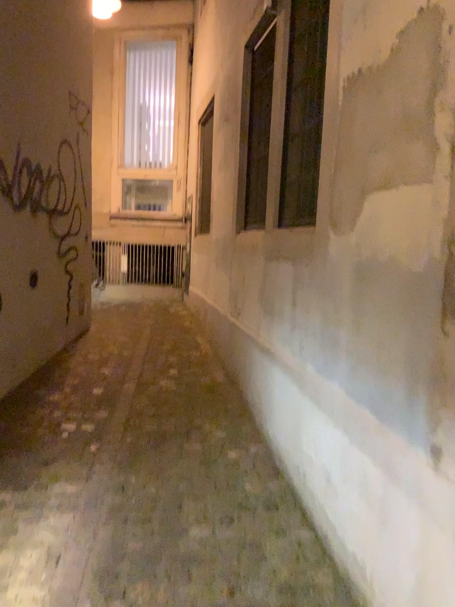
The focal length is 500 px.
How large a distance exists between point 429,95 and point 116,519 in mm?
1847

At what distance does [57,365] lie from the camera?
385 centimetres

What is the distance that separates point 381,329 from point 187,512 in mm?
1147

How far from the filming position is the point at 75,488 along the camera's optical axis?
7.17 feet

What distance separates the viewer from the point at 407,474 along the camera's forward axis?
135 centimetres

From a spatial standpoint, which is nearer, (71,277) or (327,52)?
(327,52)

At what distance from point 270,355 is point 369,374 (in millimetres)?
1069

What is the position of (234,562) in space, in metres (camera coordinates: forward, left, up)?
(1.81, -0.03, -0.96)

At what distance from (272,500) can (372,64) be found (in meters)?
1.73

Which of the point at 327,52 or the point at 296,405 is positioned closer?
the point at 327,52

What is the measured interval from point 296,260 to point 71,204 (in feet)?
8.50

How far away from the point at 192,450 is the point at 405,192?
1.73 m

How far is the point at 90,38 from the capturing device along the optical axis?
4.90 meters

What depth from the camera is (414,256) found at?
1.34 metres

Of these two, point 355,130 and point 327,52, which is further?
point 327,52

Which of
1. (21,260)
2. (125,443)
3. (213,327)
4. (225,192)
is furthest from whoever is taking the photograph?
(213,327)

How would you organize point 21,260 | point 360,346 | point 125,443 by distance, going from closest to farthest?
point 360,346
point 125,443
point 21,260

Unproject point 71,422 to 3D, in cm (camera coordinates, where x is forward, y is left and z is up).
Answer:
(282, 87, -70)

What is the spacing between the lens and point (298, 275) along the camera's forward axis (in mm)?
2289

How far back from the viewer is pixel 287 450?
2340 mm

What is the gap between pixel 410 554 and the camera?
132 centimetres

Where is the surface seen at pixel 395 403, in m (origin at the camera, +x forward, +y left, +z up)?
(1.42, -0.48, -0.30)

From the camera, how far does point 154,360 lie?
4.03m
